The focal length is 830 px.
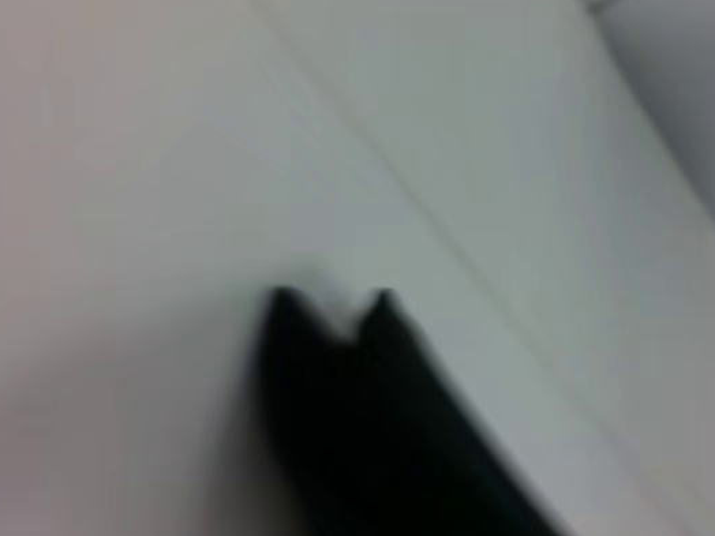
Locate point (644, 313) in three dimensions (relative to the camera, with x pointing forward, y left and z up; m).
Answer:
(0.673, -0.232, -0.037)

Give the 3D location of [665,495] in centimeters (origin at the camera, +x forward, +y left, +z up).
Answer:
(55.4, -20.4, -15.2)

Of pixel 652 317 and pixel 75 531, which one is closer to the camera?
pixel 75 531

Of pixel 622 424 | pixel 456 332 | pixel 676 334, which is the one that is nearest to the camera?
pixel 456 332

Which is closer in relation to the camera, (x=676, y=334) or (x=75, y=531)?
(x=75, y=531)

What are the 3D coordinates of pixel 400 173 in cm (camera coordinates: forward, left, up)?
(42.3, -2.2, 4.8)

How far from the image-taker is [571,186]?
64.3 cm

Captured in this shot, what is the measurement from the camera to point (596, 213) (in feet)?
2.19

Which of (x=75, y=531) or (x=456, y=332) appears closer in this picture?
(x=75, y=531)

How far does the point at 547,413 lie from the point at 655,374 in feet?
0.70

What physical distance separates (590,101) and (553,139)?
0.15 meters

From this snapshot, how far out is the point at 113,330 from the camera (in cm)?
24.0

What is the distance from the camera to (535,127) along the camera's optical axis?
622 millimetres

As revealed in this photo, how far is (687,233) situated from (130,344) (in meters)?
0.77

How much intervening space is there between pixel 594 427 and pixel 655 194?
1.361 feet

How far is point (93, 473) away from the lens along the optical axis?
215 millimetres

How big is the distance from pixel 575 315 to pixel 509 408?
0.476 feet

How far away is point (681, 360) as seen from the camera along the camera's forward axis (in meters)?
0.70

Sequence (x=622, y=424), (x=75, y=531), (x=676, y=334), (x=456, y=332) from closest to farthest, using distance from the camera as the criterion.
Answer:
(x=75, y=531)
(x=456, y=332)
(x=622, y=424)
(x=676, y=334)

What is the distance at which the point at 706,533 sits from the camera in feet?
1.94

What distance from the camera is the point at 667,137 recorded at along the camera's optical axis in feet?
3.11

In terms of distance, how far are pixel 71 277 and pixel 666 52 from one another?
80.1 centimetres

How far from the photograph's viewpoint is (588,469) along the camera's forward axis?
1.564ft
